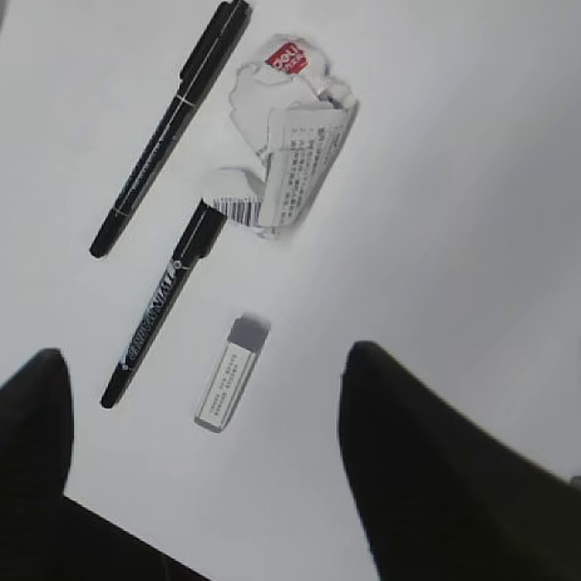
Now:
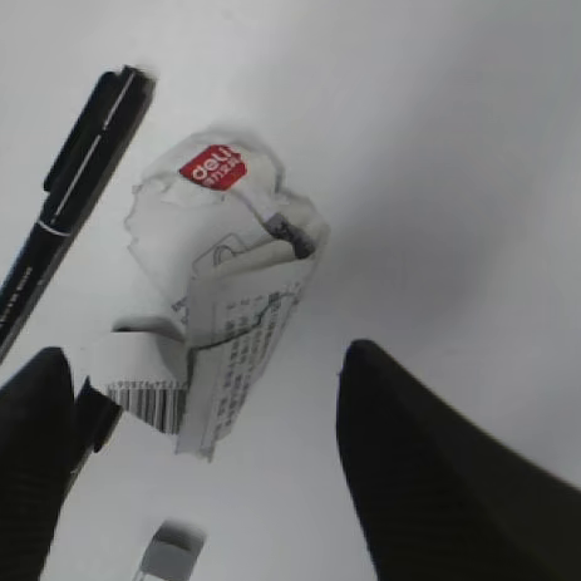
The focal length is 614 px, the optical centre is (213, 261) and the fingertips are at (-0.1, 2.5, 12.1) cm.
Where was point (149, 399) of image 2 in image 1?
[240, 208]
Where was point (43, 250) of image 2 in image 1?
[177, 114]
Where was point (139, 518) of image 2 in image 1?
[227, 310]
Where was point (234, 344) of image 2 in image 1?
[295, 153]
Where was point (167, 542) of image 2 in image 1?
[245, 321]
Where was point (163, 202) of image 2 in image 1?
[254, 80]
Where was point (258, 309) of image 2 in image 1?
[310, 137]
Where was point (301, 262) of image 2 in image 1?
[337, 111]
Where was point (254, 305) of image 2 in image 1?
[308, 133]
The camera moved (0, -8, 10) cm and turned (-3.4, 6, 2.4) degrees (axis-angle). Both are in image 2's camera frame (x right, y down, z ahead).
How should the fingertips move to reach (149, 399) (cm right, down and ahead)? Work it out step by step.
Match in image 1: (240, 208)
Lens distortion: small
With the camera's turn undone = (240, 208) rotated by (3.4, -6, -2.4) degrees = (173, 171)
Disparity in y = 171 - 399 = -228 px
Pixels from centre = 171 - 261 = -90 px
Depth = (focal length × move down - pixels from centre × move ahead) / disparity = (614 × (-8) - (-90) × 10) / (-228) = (-4912 - (-900)) / (-228) = -4012 / (-228) = 17.6 cm
Right of the camera = (x - centre x) × depth / focal length = (149 - 213) × 17.6 / 614 = -1.8 cm
Down from the camera = (y - centre y) × depth / focal length = (399 - 261) × 17.6 / 614 = 4.0 cm
Offset = (right, down, depth) - fingertips = (-1.8, 4.0, 17.6) - (-0.1, 2.5, 12.1) = (-1.7, 1.5, 5.5) cm
If I closed now, would that point be between the fingertips? no
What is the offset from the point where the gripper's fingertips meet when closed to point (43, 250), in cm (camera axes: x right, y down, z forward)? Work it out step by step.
Match in image 1: (177, 114)
Lens distortion: small
With the camera's turn undone = (177, 114) rotated by (3.4, -6, -2.4) degrees = (104, 76)
Disparity in y = 76 - 250 = -174 px
Pixels from centre = 76 - 261 = -185 px
Depth = (focal length × move down - pixels from centre × move ahead) / disparity = (614 × (-8) - (-185) × 10) / (-174) = (-4912 - (-1850)) / (-174) = -3062 / (-174) = 17.6 cm
Right of the camera = (x - centre x) × depth / focal length = (43 - 213) × 17.6 / 614 = -4.9 cm
Down from the camera = (y - centre y) × depth / focal length = (250 - 261) × 17.6 / 614 = -0.3 cm
Offset = (right, down, depth) - fingertips = (-4.9, -0.3, 17.6) - (-0.1, 2.5, 12.1) = (-4.8, -2.8, 5.5) cm
If I closed now, would that point be between the fingertips? no
